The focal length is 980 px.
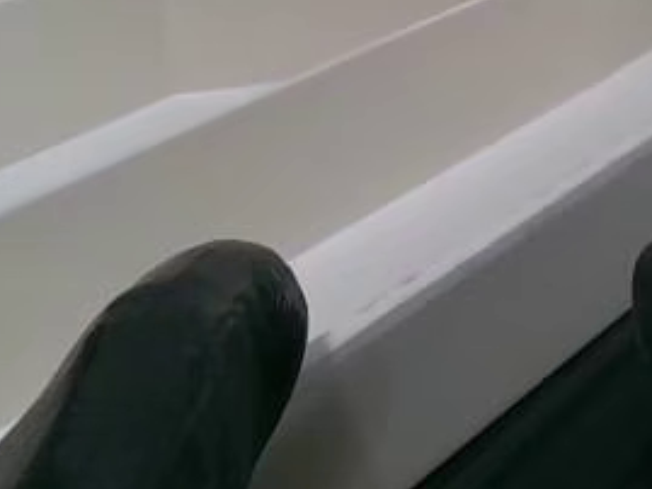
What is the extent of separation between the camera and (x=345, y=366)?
114mm

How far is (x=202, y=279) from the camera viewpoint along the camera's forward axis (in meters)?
0.09

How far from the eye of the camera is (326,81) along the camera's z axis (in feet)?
0.54

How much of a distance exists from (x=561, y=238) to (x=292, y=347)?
52 millimetres

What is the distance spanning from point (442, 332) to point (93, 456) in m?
0.07

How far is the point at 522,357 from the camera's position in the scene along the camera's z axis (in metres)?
0.14

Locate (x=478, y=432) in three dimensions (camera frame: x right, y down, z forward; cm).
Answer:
(2.3, 2.8, 14.6)

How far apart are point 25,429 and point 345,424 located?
57 mm

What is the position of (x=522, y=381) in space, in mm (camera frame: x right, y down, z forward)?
(30, 20, 148)

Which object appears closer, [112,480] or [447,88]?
[112,480]

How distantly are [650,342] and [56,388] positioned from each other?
5.9 centimetres

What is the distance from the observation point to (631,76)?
0.23 metres

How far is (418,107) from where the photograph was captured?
184 mm

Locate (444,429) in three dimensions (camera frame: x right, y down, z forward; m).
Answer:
(0.017, 0.026, 0.138)

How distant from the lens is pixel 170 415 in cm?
6.8

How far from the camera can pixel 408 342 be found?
121mm

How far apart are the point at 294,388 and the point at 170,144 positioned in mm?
52

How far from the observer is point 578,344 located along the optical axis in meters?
0.15

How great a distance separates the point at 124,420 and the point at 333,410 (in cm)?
5.3
